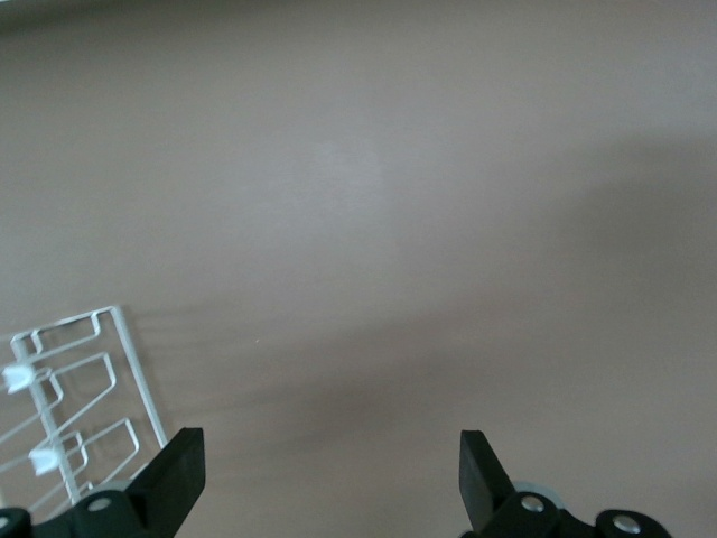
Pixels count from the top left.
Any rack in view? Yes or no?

yes

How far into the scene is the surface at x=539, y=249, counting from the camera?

about 53 cm

